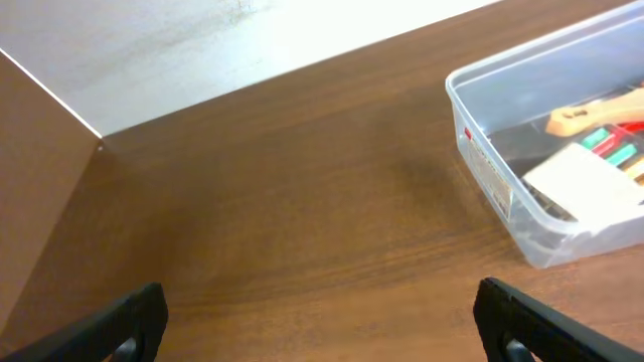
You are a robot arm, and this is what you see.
Query: From the wrist camera view, how far is the container located at column 578, row 65 from the fingertips? [centimeters] Format: JSON
Result: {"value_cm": 38.0}
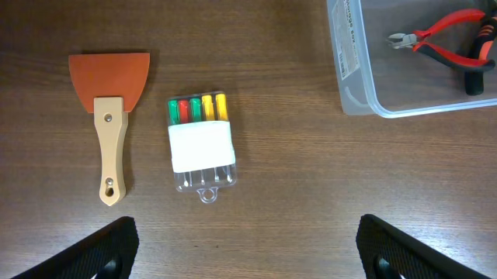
Query: From the wrist camera view, how far is the matt orange blade located at column 107, row 74 from the fingertips? [centimeters] Format: JSON
Result: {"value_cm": 28.6}
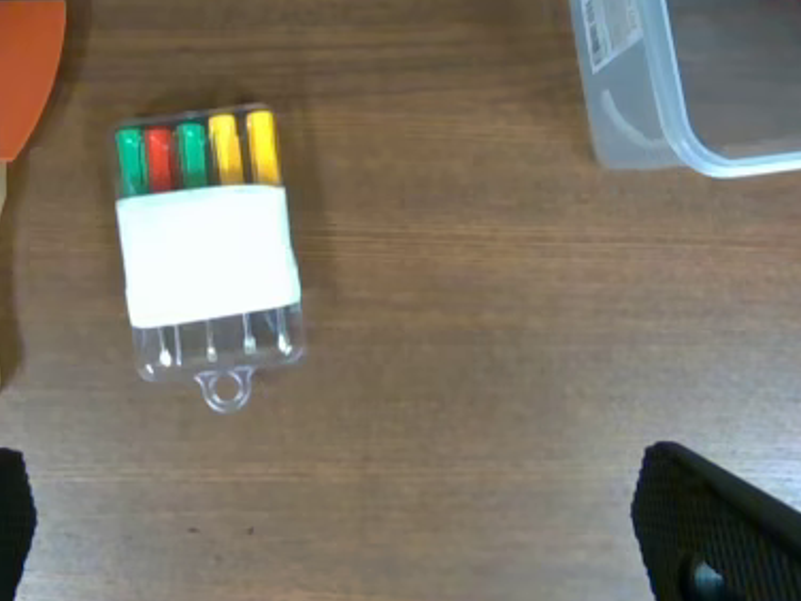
Query: From the wrist camera view, how far is the container located at column 211, row 269 from the fingertips? [centimeters] Format: JSON
Result: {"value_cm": 19.5}
